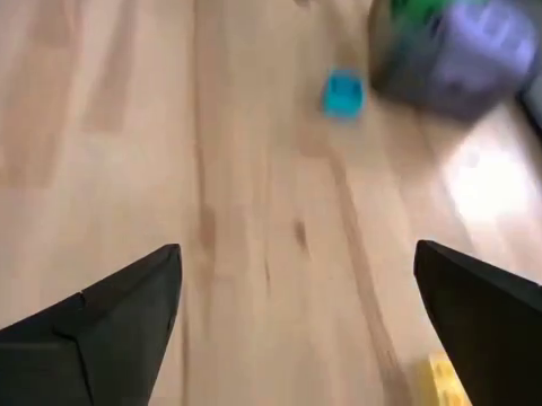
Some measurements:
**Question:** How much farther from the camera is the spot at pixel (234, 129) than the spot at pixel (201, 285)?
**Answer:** Approx. 6.9 centimetres.

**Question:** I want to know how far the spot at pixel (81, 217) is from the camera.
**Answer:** Approx. 24.4 centimetres.

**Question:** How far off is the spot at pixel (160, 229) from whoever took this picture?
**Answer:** Approx. 25.2 centimetres.

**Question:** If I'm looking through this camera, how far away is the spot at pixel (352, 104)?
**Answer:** Approx. 33.0 centimetres.

